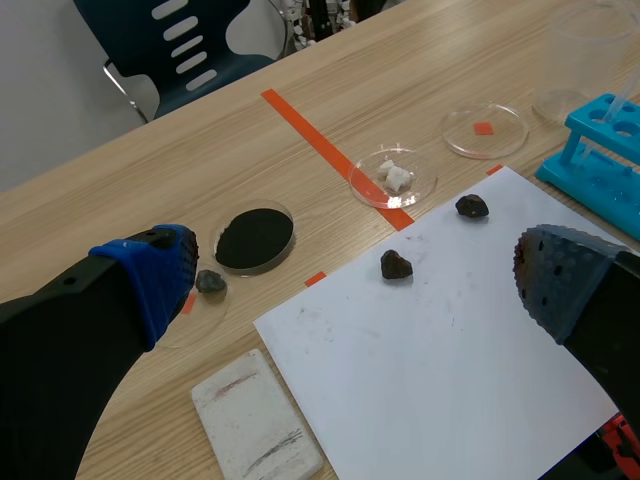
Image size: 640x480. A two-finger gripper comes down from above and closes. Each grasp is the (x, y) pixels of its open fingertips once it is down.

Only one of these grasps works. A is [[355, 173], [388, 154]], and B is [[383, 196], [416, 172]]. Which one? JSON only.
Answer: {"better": "B", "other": "misses"}

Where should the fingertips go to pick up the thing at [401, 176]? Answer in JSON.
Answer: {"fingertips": [[376, 190], [408, 167]]}

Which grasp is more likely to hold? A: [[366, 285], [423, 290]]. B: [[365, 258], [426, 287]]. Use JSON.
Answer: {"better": "B", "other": "misses"}

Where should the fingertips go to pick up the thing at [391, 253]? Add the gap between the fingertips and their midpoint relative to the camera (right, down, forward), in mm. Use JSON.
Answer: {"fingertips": [[370, 270], [424, 268]], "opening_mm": 47, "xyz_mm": [64, 20, 346]}

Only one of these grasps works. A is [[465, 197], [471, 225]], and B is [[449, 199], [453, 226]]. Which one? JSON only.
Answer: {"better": "A", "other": "slips"}

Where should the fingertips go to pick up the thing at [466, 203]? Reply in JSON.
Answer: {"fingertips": [[469, 189], [478, 234]]}

